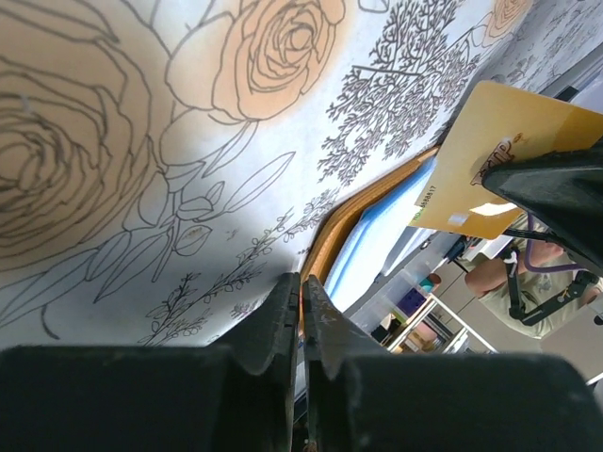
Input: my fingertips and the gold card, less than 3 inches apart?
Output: no
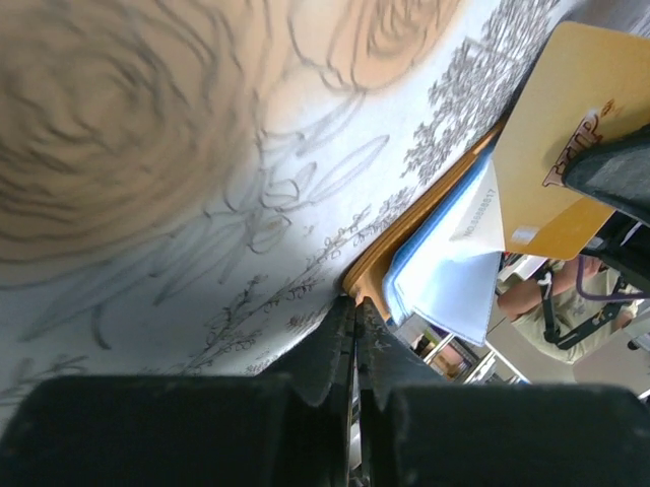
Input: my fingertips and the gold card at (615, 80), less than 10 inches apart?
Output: yes
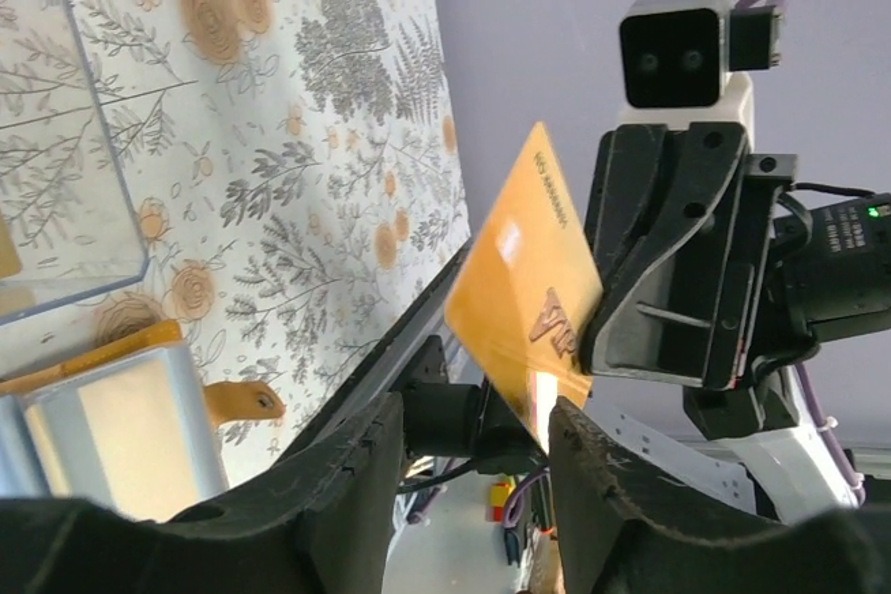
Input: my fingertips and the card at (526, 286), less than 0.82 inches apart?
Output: no
